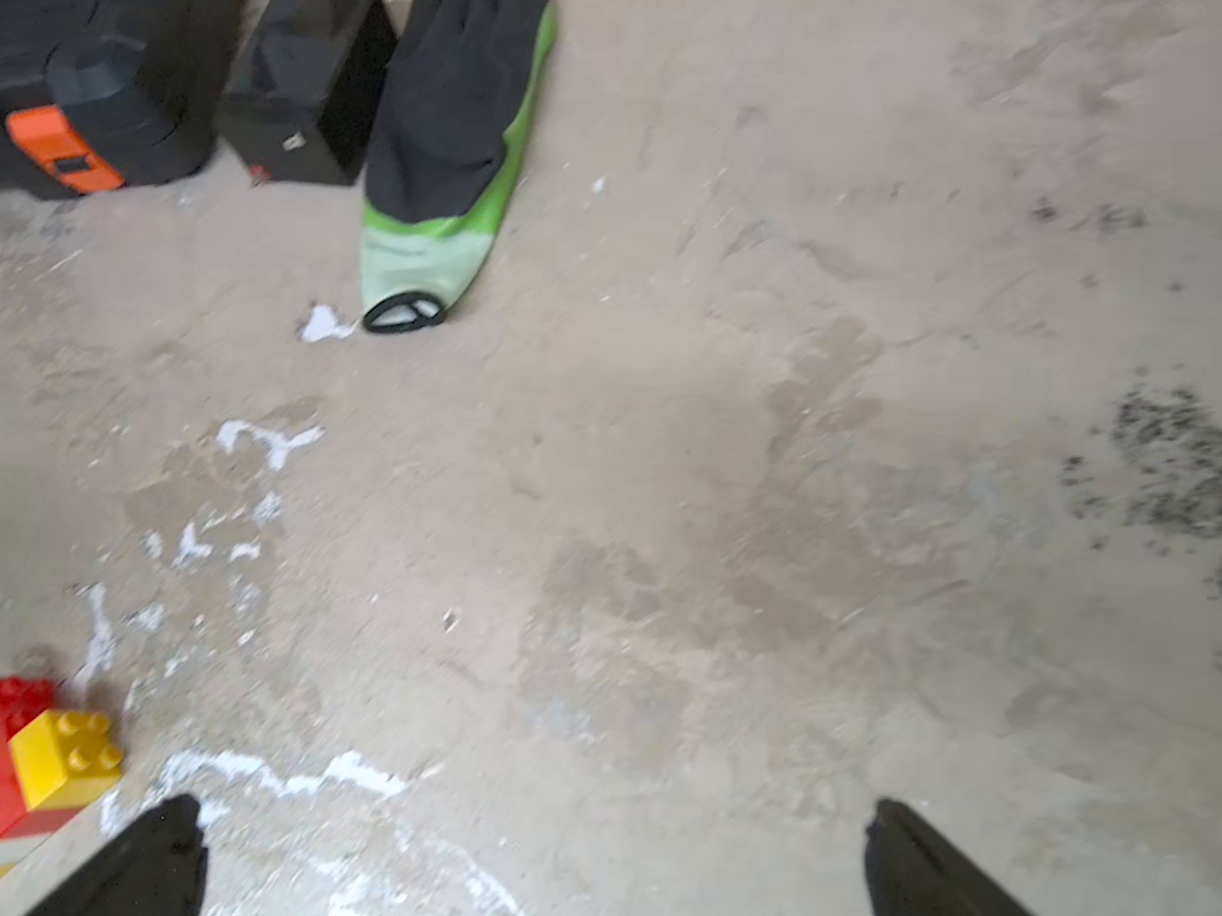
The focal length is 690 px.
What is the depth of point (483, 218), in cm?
36.3
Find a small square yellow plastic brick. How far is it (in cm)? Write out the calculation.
Pixel: (67, 758)
Opposite edges: (52, 710), (82, 805)
Size in pixels = √((82 − 52)² + (805 − 710)²) = 100 px
Real size ≈ 4.1 cm
Distance from the camera = focal length × real size / size in pixels = 690 × 4.1 / 100 = 28.3 cm
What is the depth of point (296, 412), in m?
0.359
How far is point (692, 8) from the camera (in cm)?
39.5
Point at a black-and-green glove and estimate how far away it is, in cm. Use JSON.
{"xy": [453, 119], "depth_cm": 37.8}
